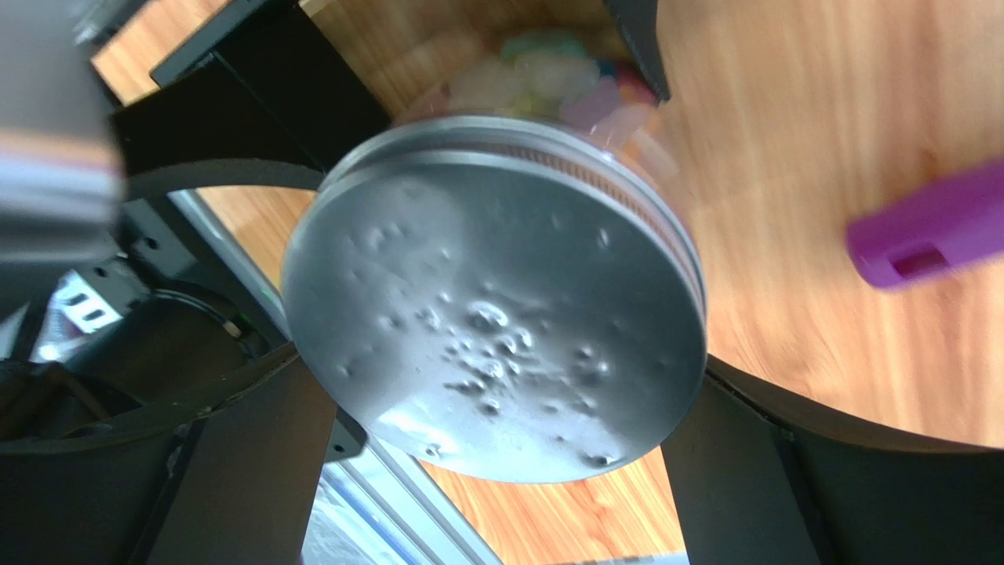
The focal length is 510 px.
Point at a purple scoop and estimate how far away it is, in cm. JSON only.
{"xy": [936, 232], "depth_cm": 14.9}
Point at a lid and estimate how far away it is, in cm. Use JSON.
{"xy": [496, 303], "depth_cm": 9.2}
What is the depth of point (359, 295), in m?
0.098
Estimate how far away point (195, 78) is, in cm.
11.8
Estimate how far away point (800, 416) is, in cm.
7.8
